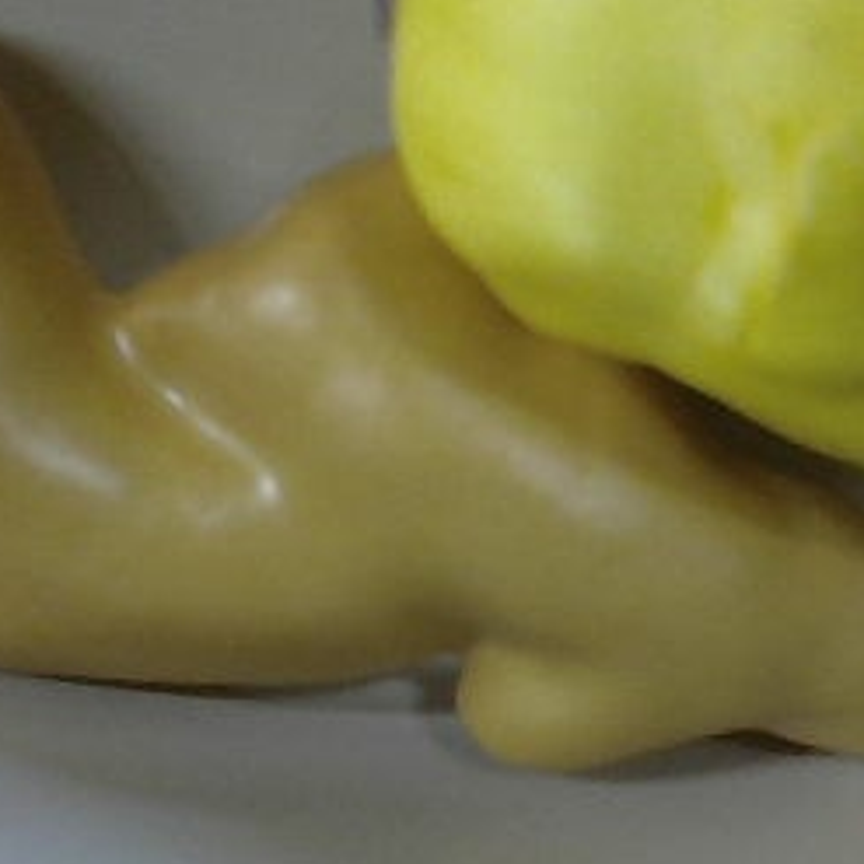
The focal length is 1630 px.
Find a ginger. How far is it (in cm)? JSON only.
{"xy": [274, 466], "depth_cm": 13.2}
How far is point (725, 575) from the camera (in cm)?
13.0
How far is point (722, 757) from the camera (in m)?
0.146
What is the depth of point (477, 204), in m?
0.115
